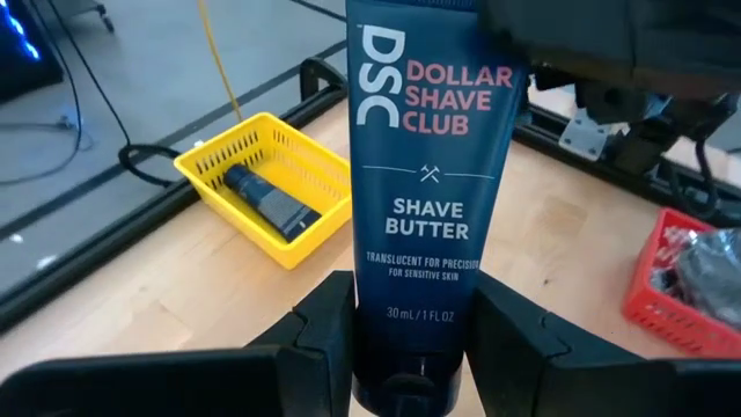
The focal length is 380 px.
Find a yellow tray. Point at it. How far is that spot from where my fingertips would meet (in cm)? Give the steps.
Where the fingertips would meet: pixel (408, 277), depth ≈ 11.0 cm
Yellow tray: pixel (261, 144), depth ≈ 41.3 cm
Forward = object depth - fingertip depth = 41.3 - 11.0 = 30.3 cm
Right of the fingertips ≈ -13.4 cm
Down from the fingertips ≈ -9.4 cm
Distance = √(forward² + right² + down²) = √(30.3² + (-13.4)² + (-9.4)²) = 34.4 cm
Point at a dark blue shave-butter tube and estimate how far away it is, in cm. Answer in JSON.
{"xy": [290, 216], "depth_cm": 36.9}
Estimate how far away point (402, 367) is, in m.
0.087
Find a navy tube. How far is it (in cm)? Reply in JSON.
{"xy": [435, 86], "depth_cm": 7.1}
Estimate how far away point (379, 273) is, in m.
0.083
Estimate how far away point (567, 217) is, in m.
0.421
